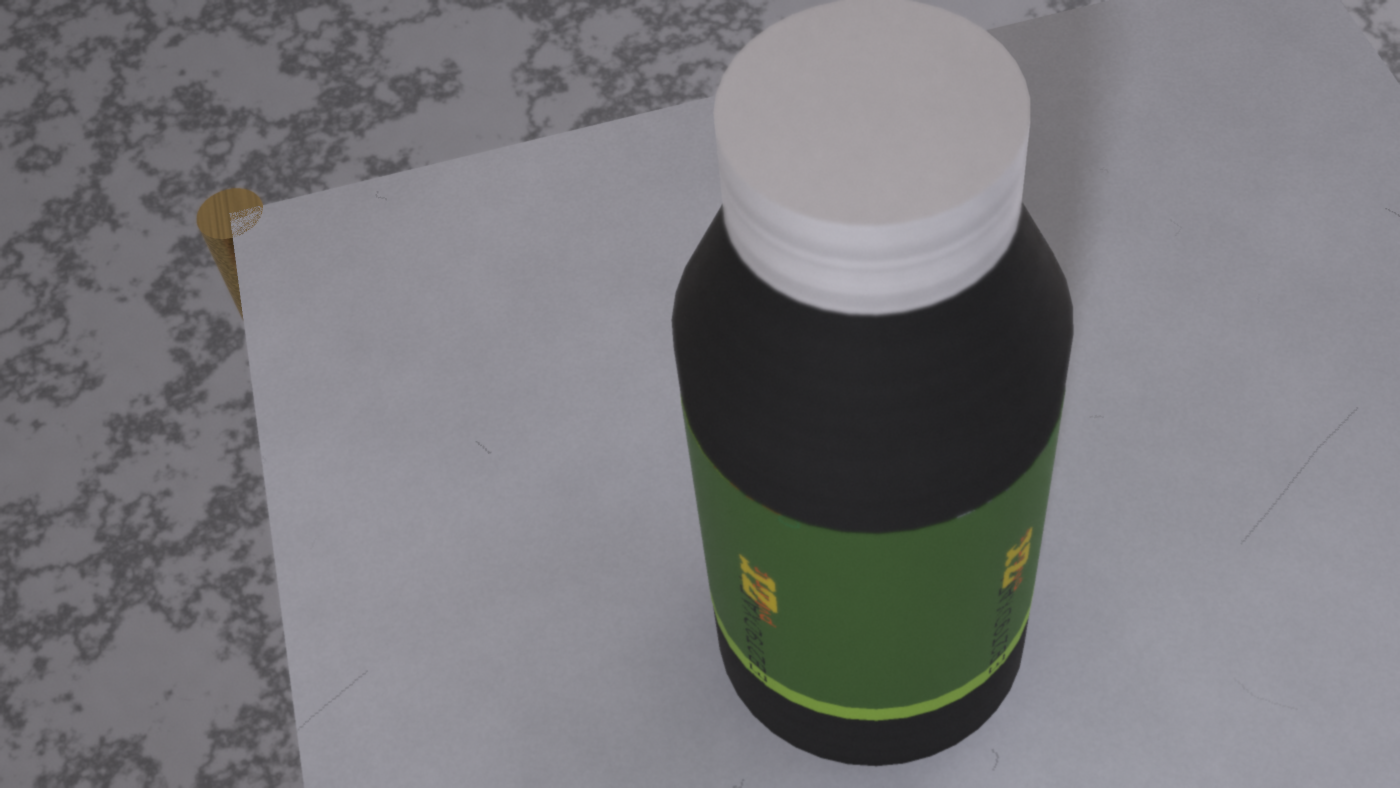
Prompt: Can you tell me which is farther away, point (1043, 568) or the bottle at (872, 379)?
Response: point (1043, 568)

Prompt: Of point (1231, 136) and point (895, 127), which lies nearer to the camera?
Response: point (895, 127)

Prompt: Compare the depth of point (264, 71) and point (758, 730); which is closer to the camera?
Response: point (758, 730)

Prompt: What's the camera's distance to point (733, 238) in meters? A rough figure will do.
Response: approximately 0.17 metres

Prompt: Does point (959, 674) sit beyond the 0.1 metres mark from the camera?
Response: yes

